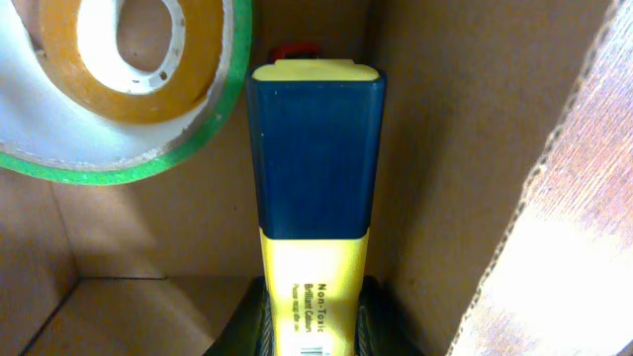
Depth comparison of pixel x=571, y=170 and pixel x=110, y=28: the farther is pixel x=571, y=170.
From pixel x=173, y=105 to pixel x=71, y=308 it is 116 mm.
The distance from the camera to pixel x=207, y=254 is 168 mm.
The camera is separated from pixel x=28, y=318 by 134 mm.
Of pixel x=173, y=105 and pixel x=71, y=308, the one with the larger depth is pixel x=71, y=308.
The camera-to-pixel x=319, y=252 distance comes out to 73 mm.
